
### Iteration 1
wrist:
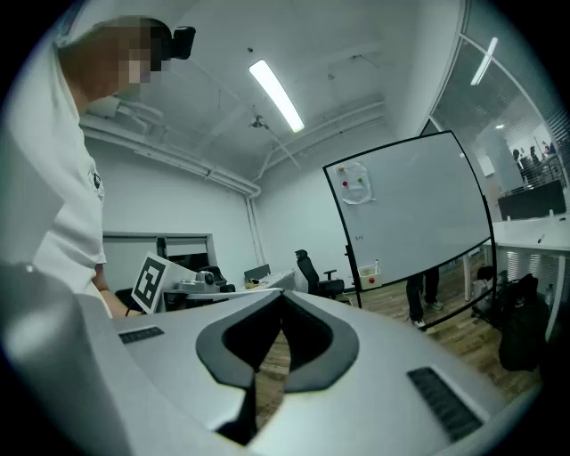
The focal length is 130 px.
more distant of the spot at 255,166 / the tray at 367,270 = spot at 255,166
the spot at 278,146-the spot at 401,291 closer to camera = spot at 401,291
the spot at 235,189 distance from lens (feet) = 9
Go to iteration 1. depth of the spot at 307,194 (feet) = 9
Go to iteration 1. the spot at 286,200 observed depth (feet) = 10

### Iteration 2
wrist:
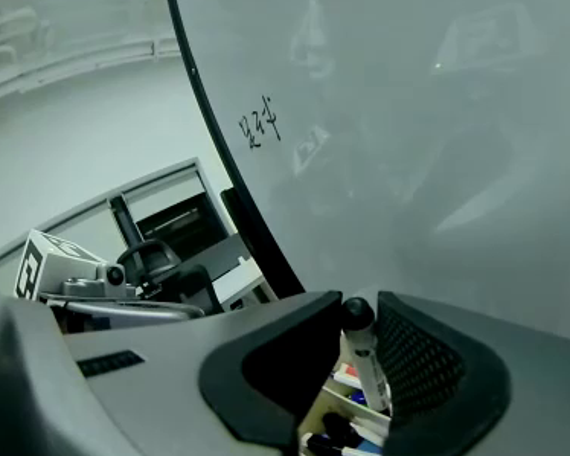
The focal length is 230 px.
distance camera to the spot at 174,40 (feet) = 6
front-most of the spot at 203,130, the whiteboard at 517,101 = whiteboard at 517,101
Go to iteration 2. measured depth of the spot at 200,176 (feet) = 7
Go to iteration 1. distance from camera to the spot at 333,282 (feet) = 7
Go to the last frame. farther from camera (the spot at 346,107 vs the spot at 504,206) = spot at 346,107
